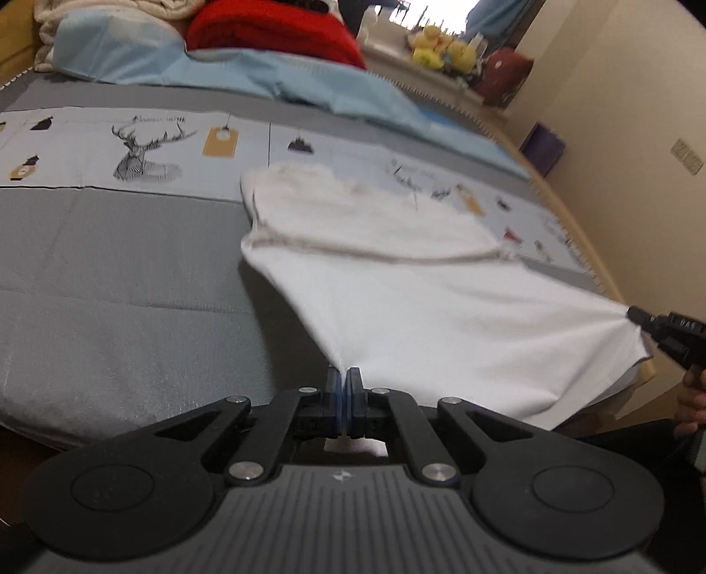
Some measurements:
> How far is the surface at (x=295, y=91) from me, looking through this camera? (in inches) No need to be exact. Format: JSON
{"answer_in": 30}
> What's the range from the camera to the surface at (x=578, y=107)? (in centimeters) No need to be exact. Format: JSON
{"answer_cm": 121}
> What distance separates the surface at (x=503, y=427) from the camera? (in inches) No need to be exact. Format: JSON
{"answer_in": 3}
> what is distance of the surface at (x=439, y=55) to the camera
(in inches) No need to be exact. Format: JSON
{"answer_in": 51}
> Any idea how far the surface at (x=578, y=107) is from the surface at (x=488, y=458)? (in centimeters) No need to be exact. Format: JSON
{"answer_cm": 197}
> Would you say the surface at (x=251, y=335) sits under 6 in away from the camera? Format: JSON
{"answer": false}
